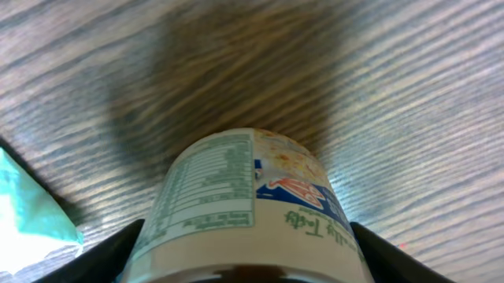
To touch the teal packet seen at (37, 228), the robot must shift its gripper 0.081 m to the left, 0.001 m up and 0.001 m forward.
